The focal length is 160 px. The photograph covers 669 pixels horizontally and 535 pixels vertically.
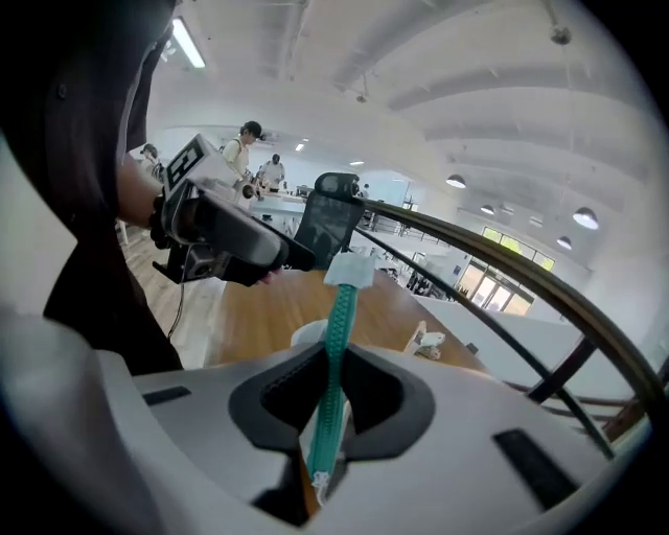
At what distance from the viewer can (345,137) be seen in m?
3.63

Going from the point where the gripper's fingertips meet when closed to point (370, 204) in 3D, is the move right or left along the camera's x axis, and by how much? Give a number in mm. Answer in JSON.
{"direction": "right", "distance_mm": 232}

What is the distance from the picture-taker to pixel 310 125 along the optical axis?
127.79 inches

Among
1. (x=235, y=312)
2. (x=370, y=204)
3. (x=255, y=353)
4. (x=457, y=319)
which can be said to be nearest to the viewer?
(x=255, y=353)

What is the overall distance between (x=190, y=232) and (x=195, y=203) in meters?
0.03

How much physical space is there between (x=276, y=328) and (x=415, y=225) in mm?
722

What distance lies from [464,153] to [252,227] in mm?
6193

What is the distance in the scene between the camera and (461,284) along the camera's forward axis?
6.53 m

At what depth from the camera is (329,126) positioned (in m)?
3.35

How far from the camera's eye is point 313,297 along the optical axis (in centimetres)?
43.1

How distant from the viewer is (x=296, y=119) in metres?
3.05

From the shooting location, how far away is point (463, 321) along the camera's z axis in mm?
1563

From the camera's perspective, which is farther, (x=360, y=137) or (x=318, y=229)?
(x=360, y=137)

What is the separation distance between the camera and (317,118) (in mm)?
3125

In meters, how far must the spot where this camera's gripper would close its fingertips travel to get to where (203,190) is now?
0.16

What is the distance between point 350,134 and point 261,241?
4990 mm

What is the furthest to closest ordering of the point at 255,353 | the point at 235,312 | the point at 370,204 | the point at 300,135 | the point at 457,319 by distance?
the point at 300,135, the point at 457,319, the point at 370,204, the point at 235,312, the point at 255,353

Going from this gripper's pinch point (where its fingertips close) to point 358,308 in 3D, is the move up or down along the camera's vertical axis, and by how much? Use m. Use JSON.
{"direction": "down", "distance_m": 0.072}

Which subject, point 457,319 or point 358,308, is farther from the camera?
point 457,319

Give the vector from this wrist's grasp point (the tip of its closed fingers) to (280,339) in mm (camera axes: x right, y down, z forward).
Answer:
(-99, 96, 180)

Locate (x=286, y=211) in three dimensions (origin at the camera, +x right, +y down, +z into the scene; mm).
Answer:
(-492, -553, 1568)

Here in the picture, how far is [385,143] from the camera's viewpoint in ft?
12.52

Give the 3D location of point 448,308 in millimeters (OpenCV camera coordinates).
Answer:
(1540, 598, 1789)

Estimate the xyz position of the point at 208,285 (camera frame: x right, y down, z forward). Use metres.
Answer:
(-1.373, 0.237, 1.449)

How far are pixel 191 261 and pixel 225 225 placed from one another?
76mm

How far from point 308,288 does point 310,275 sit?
8.1 centimetres

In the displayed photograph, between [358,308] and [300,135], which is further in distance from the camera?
[300,135]
